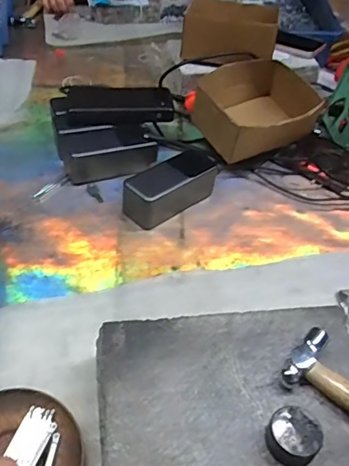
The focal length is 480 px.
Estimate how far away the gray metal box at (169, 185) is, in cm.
62.6
